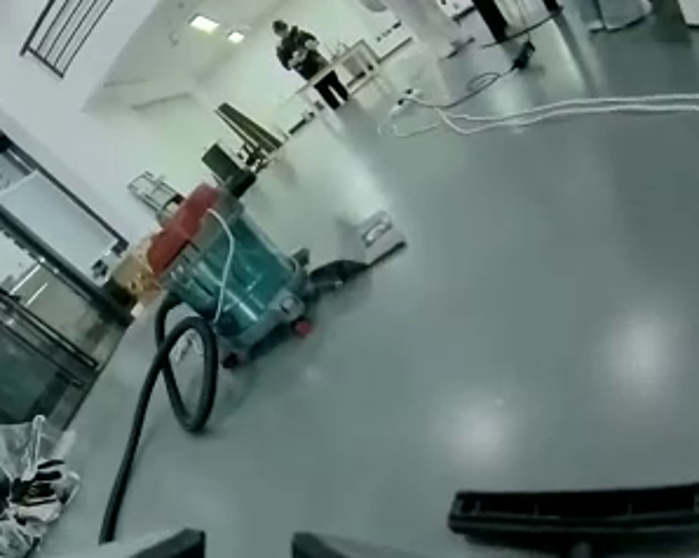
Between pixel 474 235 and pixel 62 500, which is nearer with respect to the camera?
pixel 474 235

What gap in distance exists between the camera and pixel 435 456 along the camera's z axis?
1.478 feet

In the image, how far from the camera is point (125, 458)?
2.939 ft

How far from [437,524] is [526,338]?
0.959 feet

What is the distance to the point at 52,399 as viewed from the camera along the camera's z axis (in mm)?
1988

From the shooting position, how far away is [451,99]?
1.678 m

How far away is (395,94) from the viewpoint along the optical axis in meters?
2.632

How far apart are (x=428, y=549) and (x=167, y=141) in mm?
6453

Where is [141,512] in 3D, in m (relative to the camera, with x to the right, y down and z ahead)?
(-0.526, 0.611, 0.687)

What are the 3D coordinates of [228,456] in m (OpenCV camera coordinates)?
(-0.256, 0.392, 0.686)

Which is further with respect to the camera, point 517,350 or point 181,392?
point 181,392

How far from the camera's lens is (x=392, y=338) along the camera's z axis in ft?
2.274

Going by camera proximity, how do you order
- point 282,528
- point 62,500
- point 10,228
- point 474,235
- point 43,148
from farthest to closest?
point 43,148 → point 10,228 → point 62,500 → point 474,235 → point 282,528

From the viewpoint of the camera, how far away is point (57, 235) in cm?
289.0

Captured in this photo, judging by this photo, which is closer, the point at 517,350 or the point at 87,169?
the point at 517,350

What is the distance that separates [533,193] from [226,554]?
3.099ft

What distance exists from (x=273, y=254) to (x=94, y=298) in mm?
3012

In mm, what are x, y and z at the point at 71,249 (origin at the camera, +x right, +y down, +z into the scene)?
(-2793, -445, 2968)

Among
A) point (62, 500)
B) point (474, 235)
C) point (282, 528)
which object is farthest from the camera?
point (62, 500)

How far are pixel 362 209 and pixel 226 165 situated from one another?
494.0 cm

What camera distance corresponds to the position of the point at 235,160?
18.393 ft

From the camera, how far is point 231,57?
6.569 m

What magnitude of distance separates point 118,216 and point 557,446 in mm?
4302
